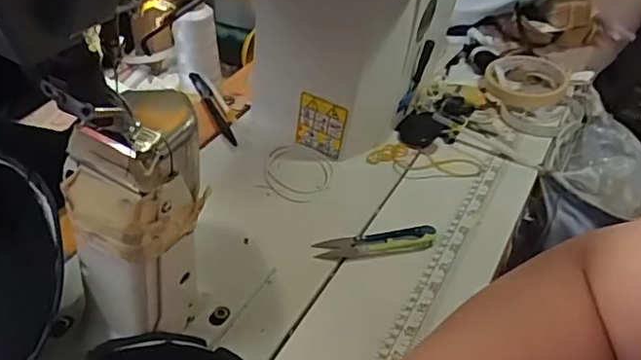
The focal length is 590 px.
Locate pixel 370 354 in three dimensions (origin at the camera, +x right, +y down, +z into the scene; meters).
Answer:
(0.036, 0.126, 0.424)

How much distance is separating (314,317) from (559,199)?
30.9cm

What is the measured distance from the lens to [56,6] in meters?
0.200

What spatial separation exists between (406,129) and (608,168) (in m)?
0.206

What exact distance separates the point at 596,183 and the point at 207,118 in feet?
1.300

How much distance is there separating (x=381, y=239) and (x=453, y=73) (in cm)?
32.1

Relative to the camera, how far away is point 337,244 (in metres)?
0.499

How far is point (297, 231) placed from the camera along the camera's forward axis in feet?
1.662

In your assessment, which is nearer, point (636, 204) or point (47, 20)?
point (47, 20)

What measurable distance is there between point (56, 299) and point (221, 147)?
26.3cm

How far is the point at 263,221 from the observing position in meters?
0.514

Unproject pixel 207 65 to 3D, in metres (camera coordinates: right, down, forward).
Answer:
(-0.128, -0.128, 0.669)

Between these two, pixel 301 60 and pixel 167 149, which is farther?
pixel 301 60

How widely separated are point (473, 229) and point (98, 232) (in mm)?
326

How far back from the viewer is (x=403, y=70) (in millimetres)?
575

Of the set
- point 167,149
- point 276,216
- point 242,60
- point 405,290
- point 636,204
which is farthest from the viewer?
point 242,60

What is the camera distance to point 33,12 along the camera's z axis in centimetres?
19.7

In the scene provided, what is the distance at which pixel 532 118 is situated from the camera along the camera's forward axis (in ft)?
2.173

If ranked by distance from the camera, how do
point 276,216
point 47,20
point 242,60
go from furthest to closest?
point 242,60 > point 276,216 > point 47,20

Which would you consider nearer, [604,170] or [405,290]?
[405,290]

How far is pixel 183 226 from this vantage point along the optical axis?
34.3cm

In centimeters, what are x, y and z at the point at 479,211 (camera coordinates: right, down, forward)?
(14.3, 2.9, 54.0)

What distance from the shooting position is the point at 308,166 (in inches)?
22.43
